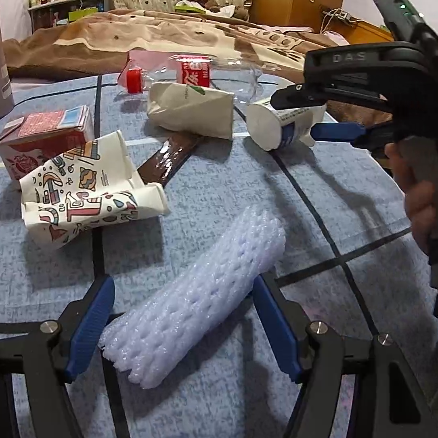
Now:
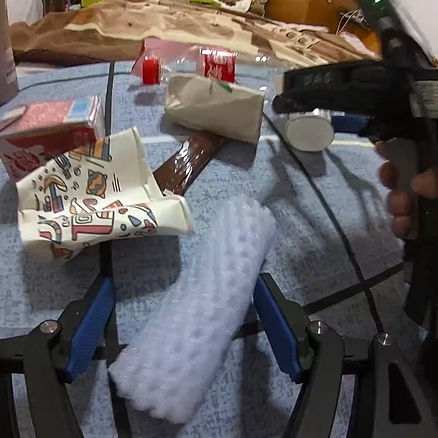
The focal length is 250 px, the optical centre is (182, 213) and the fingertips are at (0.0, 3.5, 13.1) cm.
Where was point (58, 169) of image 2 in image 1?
[54, 167]
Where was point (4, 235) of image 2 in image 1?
[8, 229]
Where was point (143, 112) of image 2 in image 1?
[129, 118]
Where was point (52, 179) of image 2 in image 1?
[50, 176]
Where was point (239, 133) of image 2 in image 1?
[214, 130]
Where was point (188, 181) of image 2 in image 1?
[169, 175]
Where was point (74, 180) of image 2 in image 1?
[69, 177]
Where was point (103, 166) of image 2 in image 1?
[92, 163]
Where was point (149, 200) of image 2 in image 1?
[131, 188]
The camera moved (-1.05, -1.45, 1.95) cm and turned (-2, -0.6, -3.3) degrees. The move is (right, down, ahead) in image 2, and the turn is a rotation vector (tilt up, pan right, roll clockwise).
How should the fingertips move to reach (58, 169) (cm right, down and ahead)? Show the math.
Same point in image 1: (54, 167)
Lens distortion: too large to triangulate
Depth ≈ 11.9 cm
Right of the camera ≈ -6.6 cm
Down from the camera ≈ -2.3 cm
Offset = (right, down, depth) − fingertips = (-6.6, -2.3, 11.9) − (0.0, 3.5, 13.1) = (-6.6, -5.8, -1.2) cm
Between the fingers? no
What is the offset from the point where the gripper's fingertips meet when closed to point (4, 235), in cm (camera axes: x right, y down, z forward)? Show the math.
Same point in image 1: (8, 229)
Lens distortion: too large to triangulate
Depth ≈ 12.7 cm
Right of the camera ≈ -11.2 cm
Down from the camera ≈ 1.4 cm
Offset = (right, down, depth) − fingertips = (-11.2, 1.4, 12.7) − (0.0, 3.5, 13.1) = (-11.2, -2.1, -0.4) cm
Between the fingers? no
